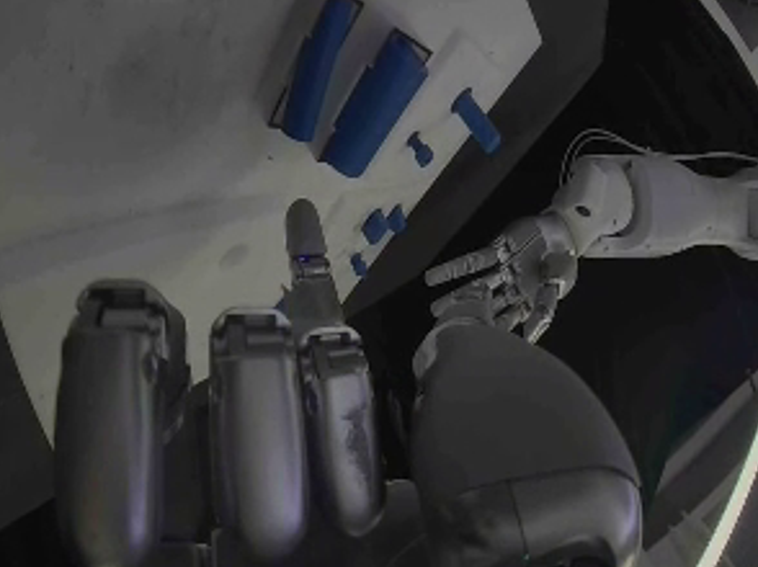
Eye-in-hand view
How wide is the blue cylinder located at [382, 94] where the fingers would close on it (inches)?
1.0 inches

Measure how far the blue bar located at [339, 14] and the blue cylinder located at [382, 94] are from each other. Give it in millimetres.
50 millimetres

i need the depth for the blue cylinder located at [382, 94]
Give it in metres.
0.168 metres

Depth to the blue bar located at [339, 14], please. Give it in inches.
4.8 inches

